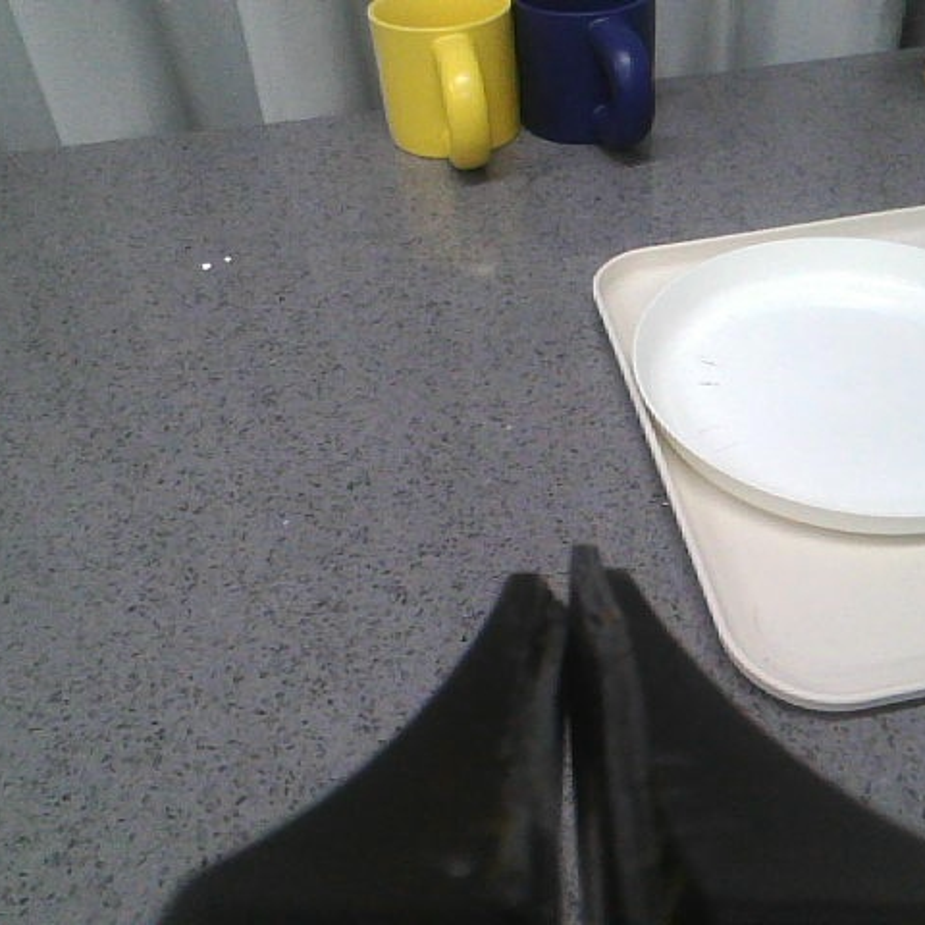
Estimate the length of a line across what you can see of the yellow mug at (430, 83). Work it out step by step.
Physical size ≈ 8.2 cm
Endpoints: (382, 88), (514, 77)
Size in the image = √((514 − 382)² + (88 − 77)²) = 132 px
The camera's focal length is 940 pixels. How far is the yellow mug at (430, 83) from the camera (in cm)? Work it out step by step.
Depth = focal length × physical size / size in the image = 940 × 8.2 / 132 = 58.4 cm
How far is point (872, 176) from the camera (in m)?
0.550
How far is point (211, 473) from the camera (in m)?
0.388
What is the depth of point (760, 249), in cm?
46.3
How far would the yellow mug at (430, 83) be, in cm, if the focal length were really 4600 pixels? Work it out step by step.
Depth = focal length × physical size / size in the image = 4600 × 8.2 / 132 = 285.8 cm
